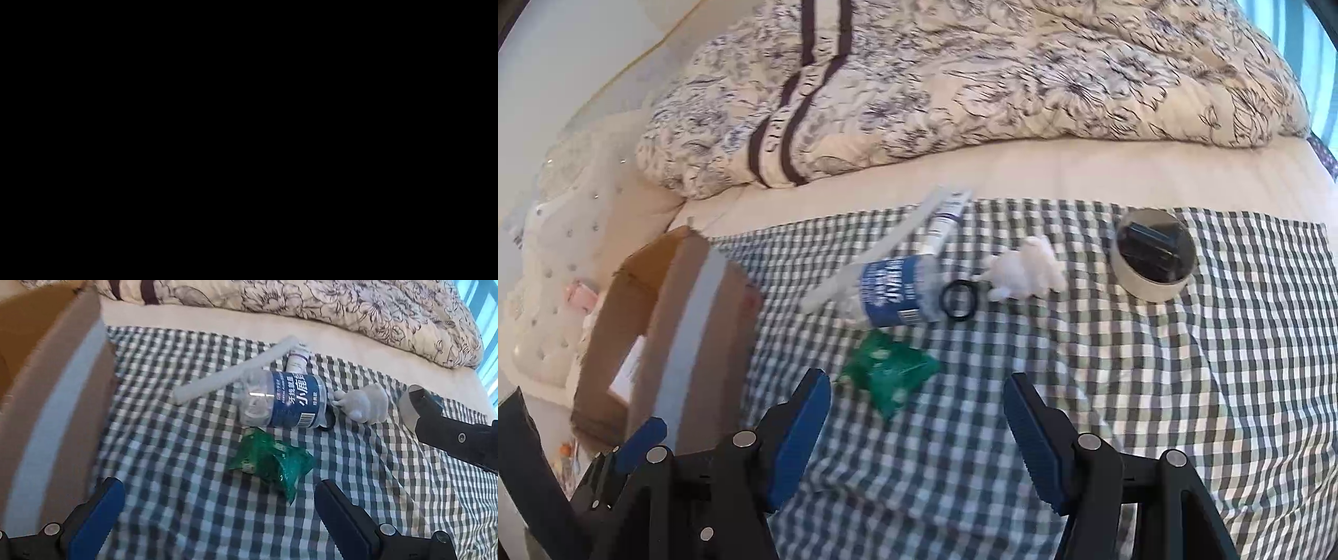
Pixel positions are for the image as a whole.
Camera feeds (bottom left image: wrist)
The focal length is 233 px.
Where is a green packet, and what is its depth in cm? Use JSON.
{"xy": [271, 461], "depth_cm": 20.4}
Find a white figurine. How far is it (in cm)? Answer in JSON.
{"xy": [364, 401], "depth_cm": 24.7}
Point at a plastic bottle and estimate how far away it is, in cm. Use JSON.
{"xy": [284, 401], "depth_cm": 22.1}
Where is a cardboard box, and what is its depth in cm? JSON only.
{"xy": [40, 397], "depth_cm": 11.6}
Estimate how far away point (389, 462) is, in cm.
23.1
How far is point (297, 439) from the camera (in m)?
0.25
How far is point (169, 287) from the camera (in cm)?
40.1
